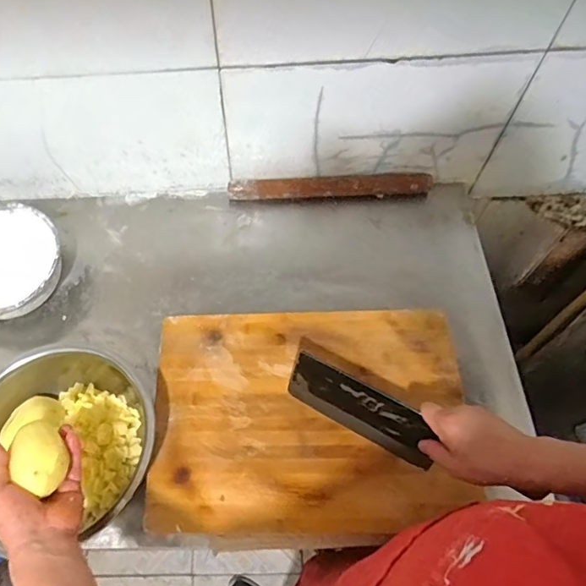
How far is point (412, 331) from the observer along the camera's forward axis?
722 millimetres

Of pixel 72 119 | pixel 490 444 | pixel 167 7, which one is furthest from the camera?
pixel 72 119

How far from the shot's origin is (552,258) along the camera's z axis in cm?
112.4

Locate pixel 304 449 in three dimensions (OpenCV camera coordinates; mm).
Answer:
(15, 213, 638)

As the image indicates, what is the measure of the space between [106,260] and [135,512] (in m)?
0.411

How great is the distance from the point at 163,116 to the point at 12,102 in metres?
0.226

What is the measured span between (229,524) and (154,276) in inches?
16.22

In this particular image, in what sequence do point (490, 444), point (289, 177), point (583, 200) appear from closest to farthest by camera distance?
point (490, 444) < point (289, 177) < point (583, 200)

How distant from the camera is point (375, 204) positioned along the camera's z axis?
84.5cm

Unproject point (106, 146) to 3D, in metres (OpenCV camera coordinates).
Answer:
(-0.311, -0.243, 0.766)

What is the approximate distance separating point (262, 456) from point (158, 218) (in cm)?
45.2

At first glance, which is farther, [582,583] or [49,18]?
[49,18]

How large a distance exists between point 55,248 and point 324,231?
44.3 centimetres

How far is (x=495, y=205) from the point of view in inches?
37.78

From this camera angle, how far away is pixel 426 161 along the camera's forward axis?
83.9cm

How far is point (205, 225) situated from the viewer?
0.826m

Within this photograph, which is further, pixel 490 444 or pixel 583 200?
pixel 583 200

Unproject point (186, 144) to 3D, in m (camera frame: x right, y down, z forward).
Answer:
(-0.177, -0.245, 0.772)

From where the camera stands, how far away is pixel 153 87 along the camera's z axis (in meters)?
0.672

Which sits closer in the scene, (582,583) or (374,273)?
(582,583)

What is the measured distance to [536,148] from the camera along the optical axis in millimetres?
826

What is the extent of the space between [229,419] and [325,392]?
0.142 meters

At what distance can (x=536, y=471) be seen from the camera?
0.490 meters
